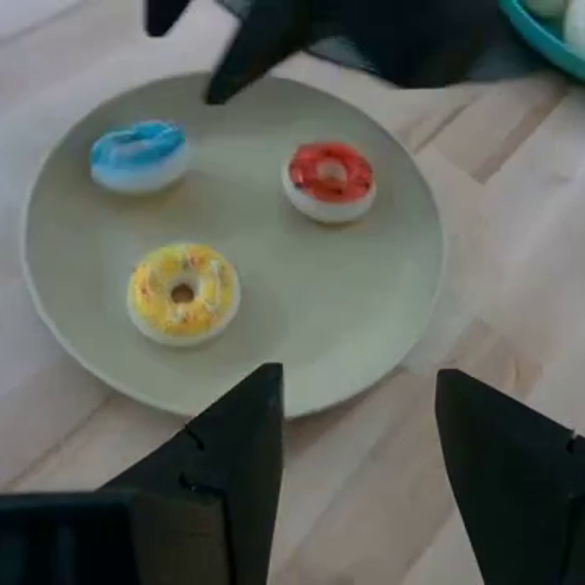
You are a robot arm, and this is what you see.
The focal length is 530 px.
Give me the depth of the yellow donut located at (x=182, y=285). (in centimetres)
25.4 centimetres
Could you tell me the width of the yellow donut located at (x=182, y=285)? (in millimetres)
50 millimetres
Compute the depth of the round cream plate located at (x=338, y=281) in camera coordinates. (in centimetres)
27.8 centimetres
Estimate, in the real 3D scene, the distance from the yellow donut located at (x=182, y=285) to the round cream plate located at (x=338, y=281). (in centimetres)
8.0 centimetres
